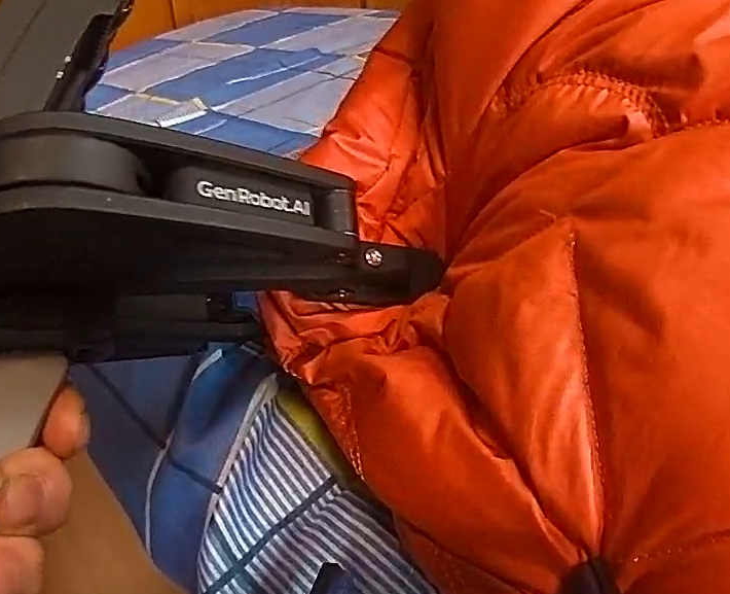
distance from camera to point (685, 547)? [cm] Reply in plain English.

The range from the camera to point (685, 547) is 9.0 centimeters.

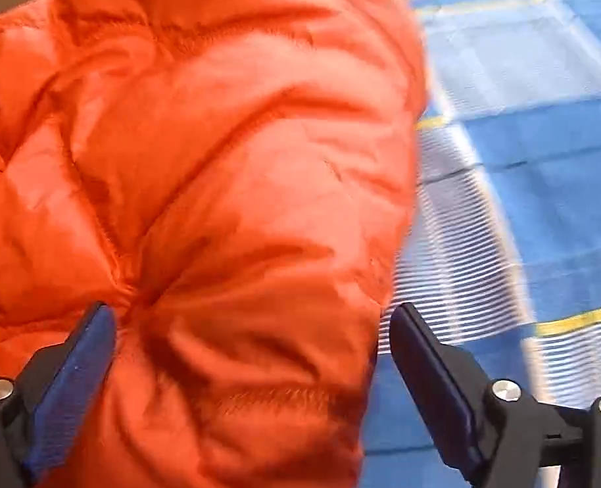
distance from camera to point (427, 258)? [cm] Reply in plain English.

The range from the camera to point (427, 258) is 21.6 centimeters.

